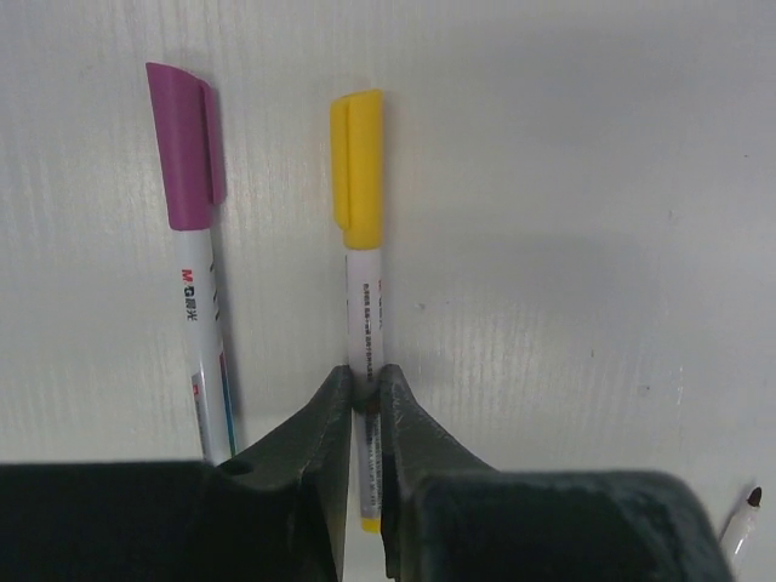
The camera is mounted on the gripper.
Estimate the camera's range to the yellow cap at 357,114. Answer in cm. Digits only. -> 12
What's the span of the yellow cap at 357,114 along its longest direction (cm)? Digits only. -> 4
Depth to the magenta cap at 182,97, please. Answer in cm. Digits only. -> 12
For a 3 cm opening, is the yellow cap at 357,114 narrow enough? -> yes
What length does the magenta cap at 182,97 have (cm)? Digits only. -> 4
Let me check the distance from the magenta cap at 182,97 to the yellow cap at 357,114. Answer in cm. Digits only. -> 4
